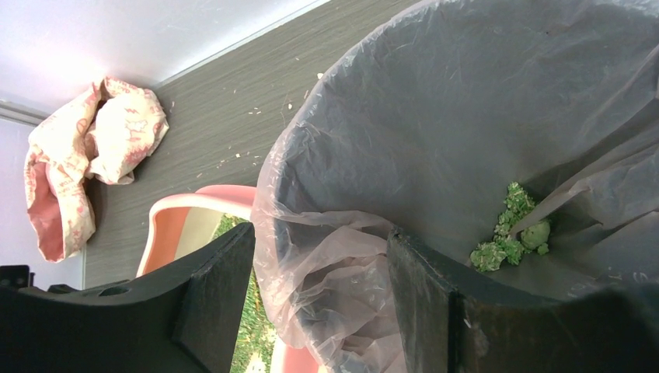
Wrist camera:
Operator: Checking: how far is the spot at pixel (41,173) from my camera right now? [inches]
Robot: ~27.3 inches
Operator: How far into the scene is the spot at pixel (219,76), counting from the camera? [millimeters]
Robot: ~628 millimeters
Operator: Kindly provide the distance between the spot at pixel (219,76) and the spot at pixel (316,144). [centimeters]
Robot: ~49.4 centimeters
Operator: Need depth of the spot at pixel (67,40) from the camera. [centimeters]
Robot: ~58.1 centimeters
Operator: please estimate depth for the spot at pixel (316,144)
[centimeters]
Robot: ~21.2 centimeters
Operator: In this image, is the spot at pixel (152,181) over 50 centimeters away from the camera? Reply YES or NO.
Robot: YES
